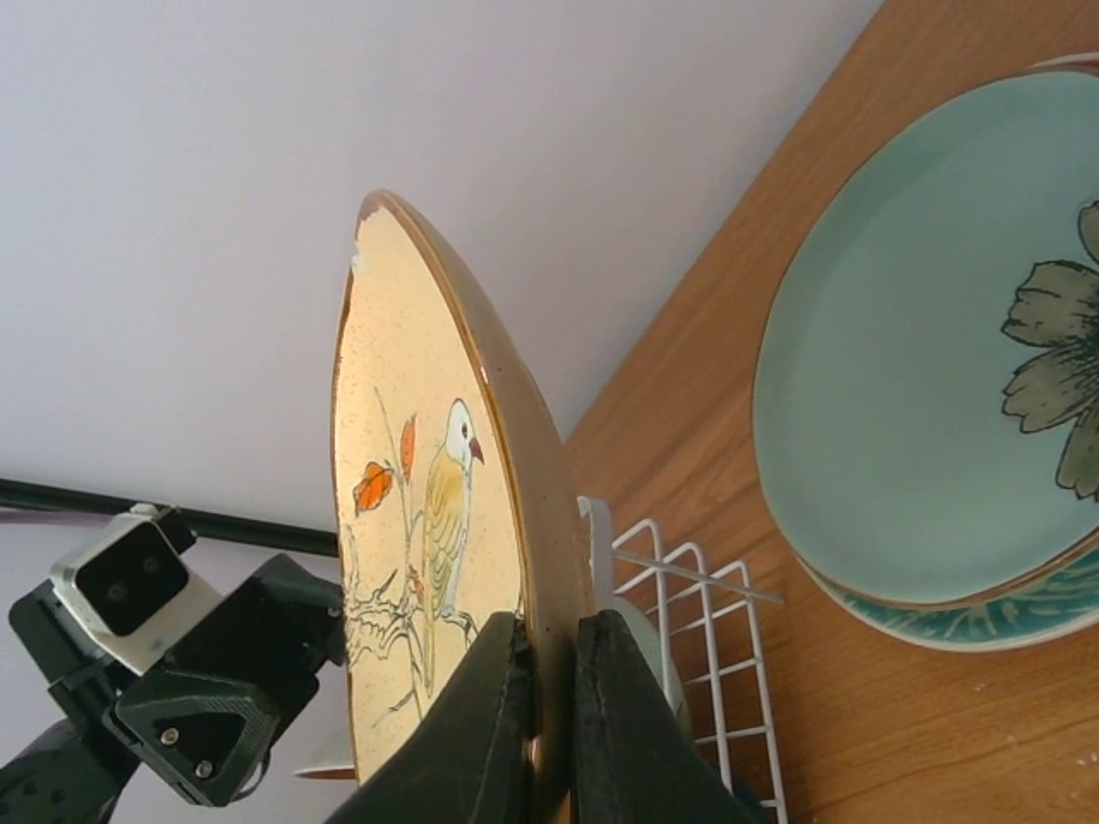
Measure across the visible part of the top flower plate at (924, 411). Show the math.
Physical size ≈ 19.5 cm
Edge pixels: (926, 115), (926, 605)
Apparent size = 605 - 115 = 490 px
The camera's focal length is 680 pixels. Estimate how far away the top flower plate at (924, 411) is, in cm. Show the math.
Distance from the camera = focal length × physical size / apparent size = 680 × 19.5 / 490 = 27.1 cm
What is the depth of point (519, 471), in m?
0.091
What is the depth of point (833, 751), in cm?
29.4
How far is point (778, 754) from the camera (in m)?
0.325
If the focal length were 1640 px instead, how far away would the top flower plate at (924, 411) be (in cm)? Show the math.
Distance from the camera = focal length × physical size / apparent size = 1640 × 19.5 / 490 = 65.3 cm
